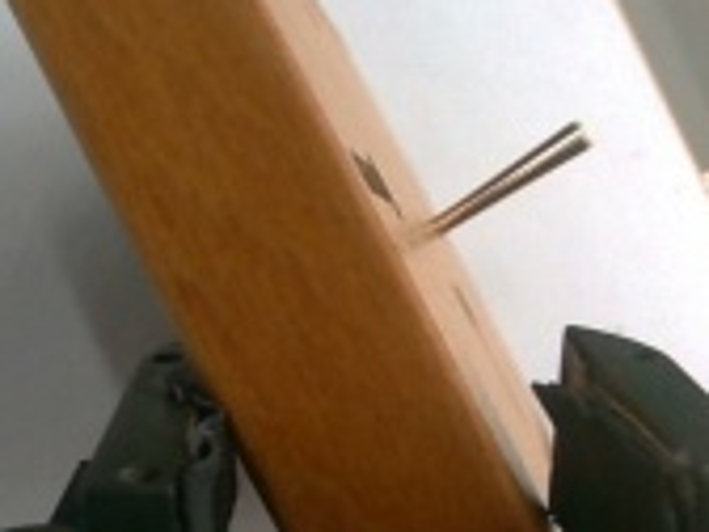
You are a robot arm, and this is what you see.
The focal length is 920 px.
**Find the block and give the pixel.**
(314, 318)

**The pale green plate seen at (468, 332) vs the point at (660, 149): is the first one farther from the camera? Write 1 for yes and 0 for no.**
Not found

